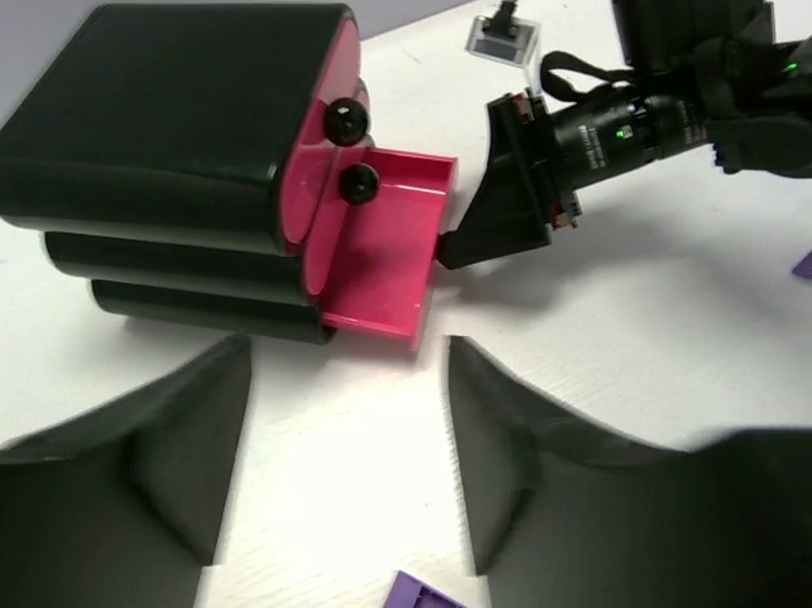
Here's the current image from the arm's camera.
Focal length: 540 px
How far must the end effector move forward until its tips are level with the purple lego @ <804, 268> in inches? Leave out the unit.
7.3

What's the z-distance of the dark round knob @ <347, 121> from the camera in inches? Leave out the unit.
12.9

